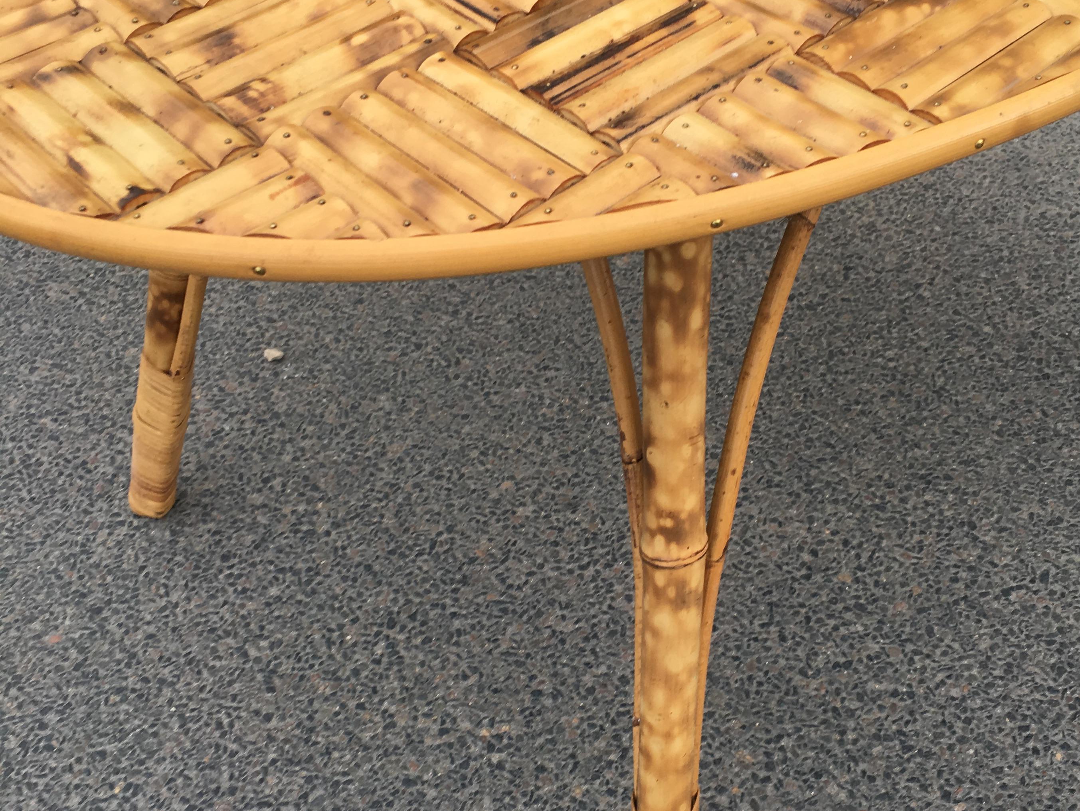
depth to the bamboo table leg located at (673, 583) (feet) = 4.8
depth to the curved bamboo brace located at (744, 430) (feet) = 5.0
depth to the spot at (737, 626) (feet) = 6.4
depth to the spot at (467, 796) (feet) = 5.9
